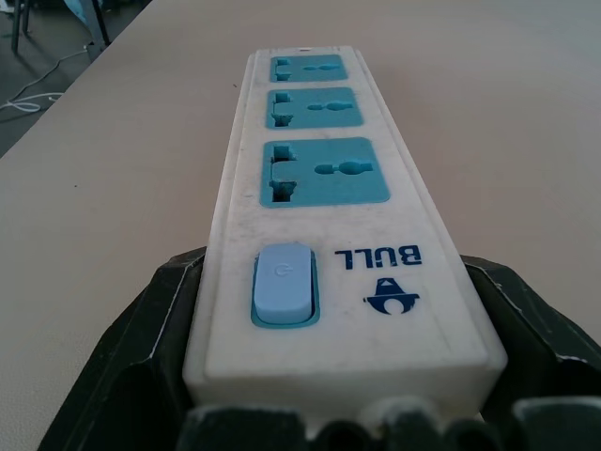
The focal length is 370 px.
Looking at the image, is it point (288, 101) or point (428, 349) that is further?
point (288, 101)

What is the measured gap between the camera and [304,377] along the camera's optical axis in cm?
6.1

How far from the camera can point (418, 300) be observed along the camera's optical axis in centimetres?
7.0

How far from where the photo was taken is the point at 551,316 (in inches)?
2.46

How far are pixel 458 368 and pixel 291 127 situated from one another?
86mm

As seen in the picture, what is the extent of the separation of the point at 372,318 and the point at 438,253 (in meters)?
0.021

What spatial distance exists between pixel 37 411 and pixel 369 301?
0.096 meters

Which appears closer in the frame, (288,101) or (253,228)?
(253,228)

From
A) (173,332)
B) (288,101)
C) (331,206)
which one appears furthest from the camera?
(288,101)

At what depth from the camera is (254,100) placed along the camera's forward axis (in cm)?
13.9

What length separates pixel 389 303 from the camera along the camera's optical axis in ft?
0.229

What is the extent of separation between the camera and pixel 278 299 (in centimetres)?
6.7

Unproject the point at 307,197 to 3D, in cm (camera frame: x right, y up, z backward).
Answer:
(0.3, 0.7, -9.3)

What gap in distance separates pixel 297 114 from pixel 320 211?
0.172 ft

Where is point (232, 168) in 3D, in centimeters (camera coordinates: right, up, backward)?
(-1.8, 1.6, -10.6)

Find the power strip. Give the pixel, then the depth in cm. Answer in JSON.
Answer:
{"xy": [323, 197], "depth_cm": 9.3}

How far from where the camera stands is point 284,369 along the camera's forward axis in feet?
0.200

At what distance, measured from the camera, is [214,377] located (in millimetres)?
60
